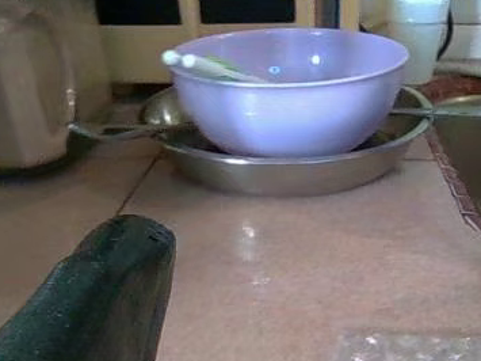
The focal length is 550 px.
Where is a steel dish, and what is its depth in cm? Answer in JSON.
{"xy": [281, 163], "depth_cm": 28.1}
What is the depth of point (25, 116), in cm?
30.5
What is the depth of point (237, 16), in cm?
39.9
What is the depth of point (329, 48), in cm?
37.2
